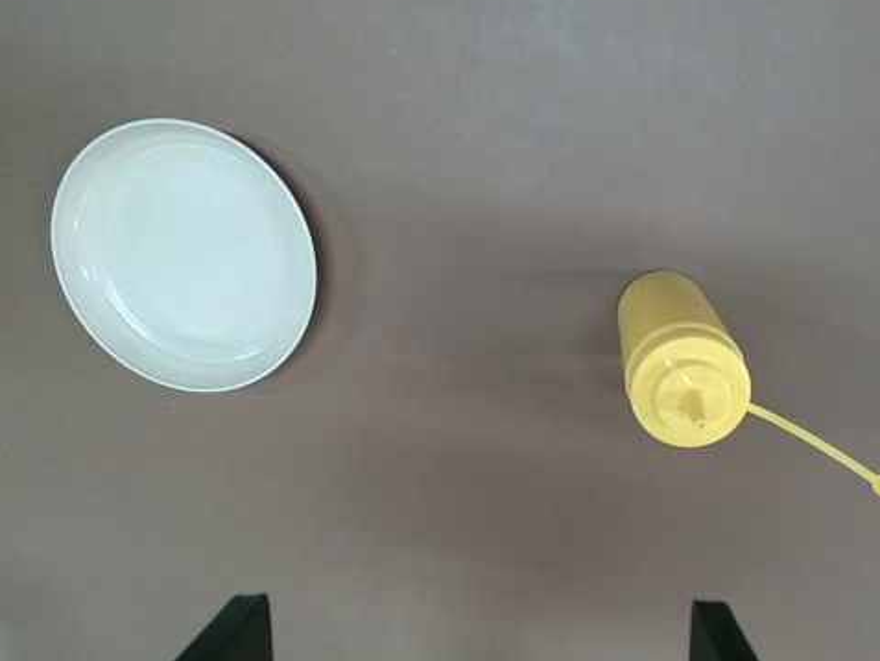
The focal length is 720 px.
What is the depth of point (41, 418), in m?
0.59
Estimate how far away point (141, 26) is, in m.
0.49
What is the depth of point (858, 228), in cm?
49.2
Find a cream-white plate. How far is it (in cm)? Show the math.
Pixel: (179, 235)
Edges: (82, 152), (286, 357)
Apparent size = sqrt((286 - 82)^2 + (357 - 152)^2) = 289 px
Actual size: about 20.2 cm
Depth = focal length * actual size / apparent size = 720 * 20.2 / 289 = 50.3 cm
